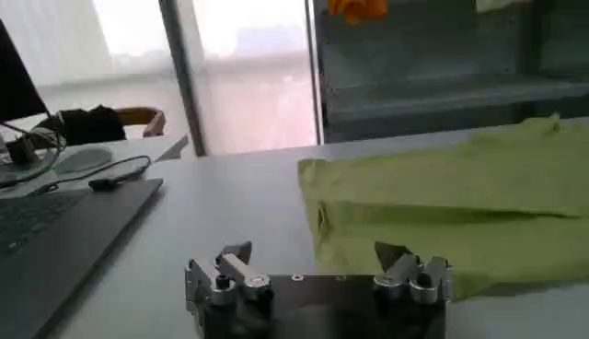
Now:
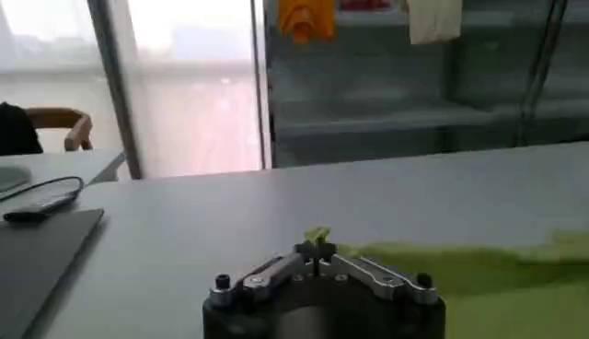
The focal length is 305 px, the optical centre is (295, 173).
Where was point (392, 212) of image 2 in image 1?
[439, 180]
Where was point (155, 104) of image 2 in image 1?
[219, 99]
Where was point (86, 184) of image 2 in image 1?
[153, 161]
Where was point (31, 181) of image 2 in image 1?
[112, 160]
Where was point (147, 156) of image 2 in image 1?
[213, 148]
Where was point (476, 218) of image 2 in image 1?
[540, 186]
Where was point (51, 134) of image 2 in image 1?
[133, 129]
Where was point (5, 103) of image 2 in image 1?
[100, 106]
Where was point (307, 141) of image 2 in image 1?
[365, 128]
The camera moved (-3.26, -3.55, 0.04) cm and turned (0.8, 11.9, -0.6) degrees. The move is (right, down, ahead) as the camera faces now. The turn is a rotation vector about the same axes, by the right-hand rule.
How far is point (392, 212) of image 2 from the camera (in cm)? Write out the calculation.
Same point in image 1: (439, 180)
Lens distortion: small
Corrected for the turn = (439, 180) rotated by (-0.8, -11.9, 0.6) degrees = (367, 185)
Shift in y = 185 − 212 = -27 px
Pixels from centre = 185 − 173 = 12 px
Depth = (focal length × move down − pixels from centre × move ahead) / shift = (305 × (-3.55) − 12 × 0.04) / (-27) = (-1082.75 − 0.48) / (-27) = -1083.23 / (-27) = 40.1 cm
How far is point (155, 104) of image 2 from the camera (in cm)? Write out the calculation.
Same point in image 1: (219, 99)
Lens distortion: small
Corrected for the turn = (219, 99) rotated by (-0.8, -11.9, 0.6) degrees = (148, 97)
Shift in x = 148 − 155 = -7 px, too small to triangulate
Estimated depth ≈ 155.3 cm
